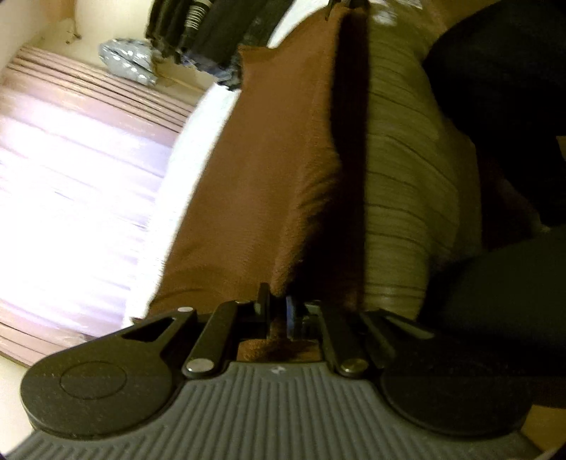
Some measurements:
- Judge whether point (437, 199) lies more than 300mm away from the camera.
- no
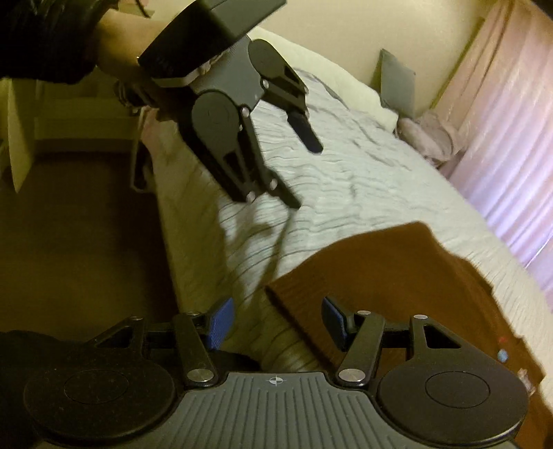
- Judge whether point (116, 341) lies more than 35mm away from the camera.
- yes
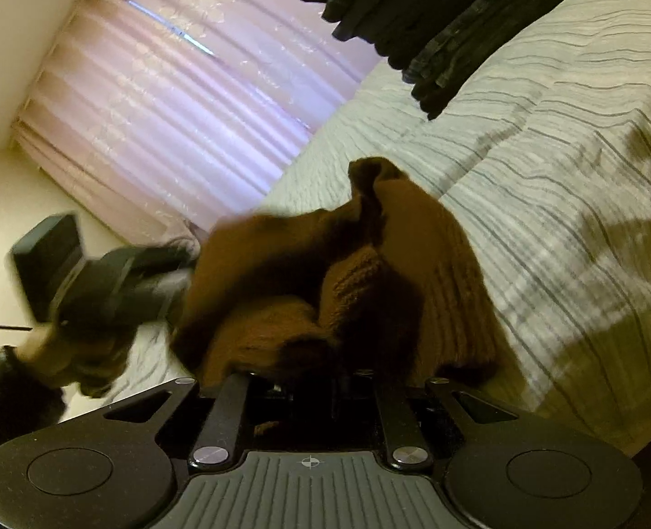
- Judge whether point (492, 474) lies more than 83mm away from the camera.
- no
